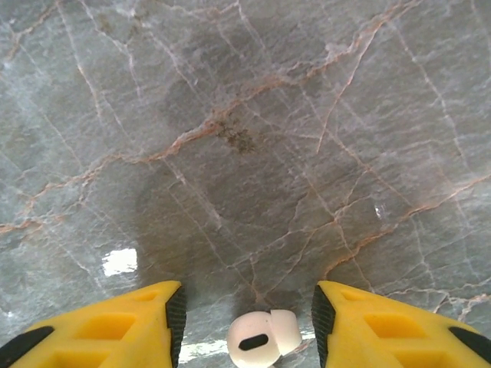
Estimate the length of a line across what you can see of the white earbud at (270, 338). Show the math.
Real size ≈ 2.2 cm
Endpoints: (227, 342), (301, 336)
Size in the image = √((301 - 227)² + (342 - 336)²) = 74 px
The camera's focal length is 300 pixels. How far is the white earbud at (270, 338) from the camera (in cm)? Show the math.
Distance = focal length · real size / size in the image = 300 · 2.2 / 74 = 8.9 cm
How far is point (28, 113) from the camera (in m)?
0.076
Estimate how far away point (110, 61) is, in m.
0.071
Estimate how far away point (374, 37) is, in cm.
6.7
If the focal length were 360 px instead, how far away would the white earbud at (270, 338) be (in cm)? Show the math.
Distance = focal length · real size / size in the image = 360 · 2.2 / 74 = 10.7 cm
